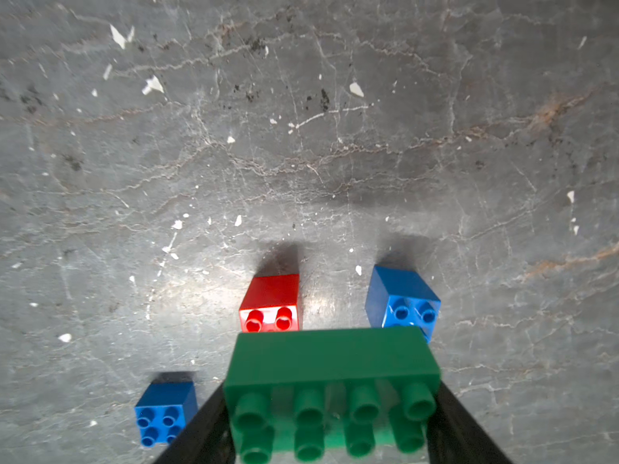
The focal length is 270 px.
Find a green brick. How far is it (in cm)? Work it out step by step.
Position in the image: (321, 390)
Endpoints: (226, 400), (435, 391)
Span in the image = √((435 - 226)² + (400 - 391)²) = 209 px
Real span ≈ 6.0 cm
Distance from the camera = focal length · real span / span in the image = 270 · 6.0 / 209 = 7.8 cm
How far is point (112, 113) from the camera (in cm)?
14.7
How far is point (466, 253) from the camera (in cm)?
18.9
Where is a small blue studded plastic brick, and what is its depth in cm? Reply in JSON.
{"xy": [165, 408], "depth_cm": 18.3}
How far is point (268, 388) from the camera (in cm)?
7.2
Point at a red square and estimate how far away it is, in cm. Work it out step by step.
Position in the image: (268, 312)
Endpoints: (241, 304), (296, 302)
Span in the image = √((296 - 241)² + (304 - 302)²) = 55 px
Real span ≈ 3.1 cm
Distance from the camera = focal length · real span / span in the image = 270 · 3.1 / 55 = 15.2 cm
